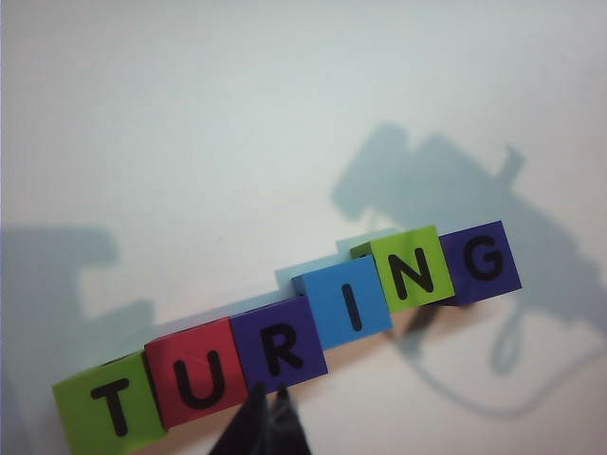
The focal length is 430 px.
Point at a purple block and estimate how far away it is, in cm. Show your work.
Position in the image: (275, 336)
Edges: (266, 305), (289, 385)
Size in the image = √((289 - 266)² + (385 - 305)²) = 83 px
Physical size ≈ 5.1 cm
Distance from the camera = focal length × physical size / size in the image = 430 × 5.1 / 83 = 26.4 cm
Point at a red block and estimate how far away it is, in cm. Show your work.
Position in the image: (194, 364)
Edges: (183, 331), (208, 413)
Size in the image = √((208 - 183)² + (413 - 331)²) = 86 px
Physical size ≈ 5.0 cm
Distance from the camera = focal length × physical size / size in the image = 430 × 5.0 / 86 = 25.0 cm
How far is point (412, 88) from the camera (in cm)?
37.0
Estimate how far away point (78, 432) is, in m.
0.241
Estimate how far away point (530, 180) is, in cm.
37.6
